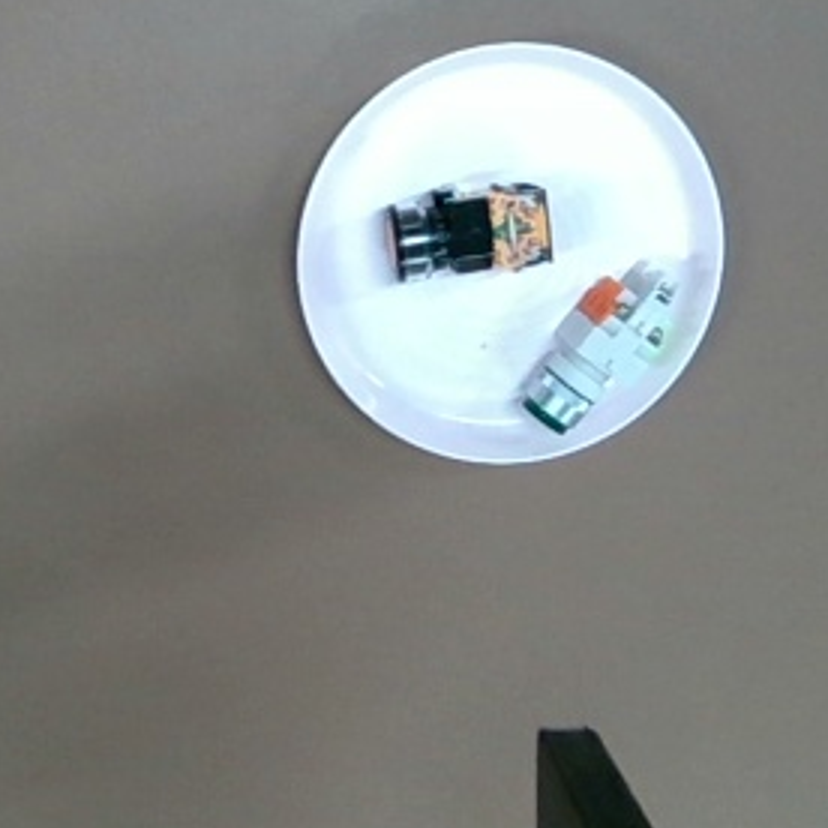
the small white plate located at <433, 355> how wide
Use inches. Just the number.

7.3

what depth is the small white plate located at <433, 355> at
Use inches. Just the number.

20.8

